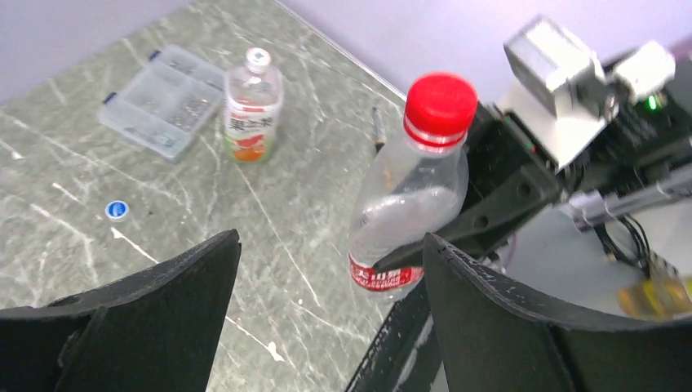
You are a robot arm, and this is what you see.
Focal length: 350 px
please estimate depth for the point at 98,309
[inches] 3 in
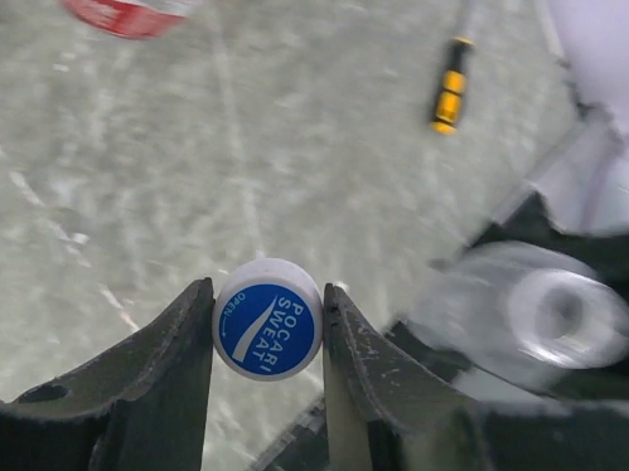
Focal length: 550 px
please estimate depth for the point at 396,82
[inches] 22 in
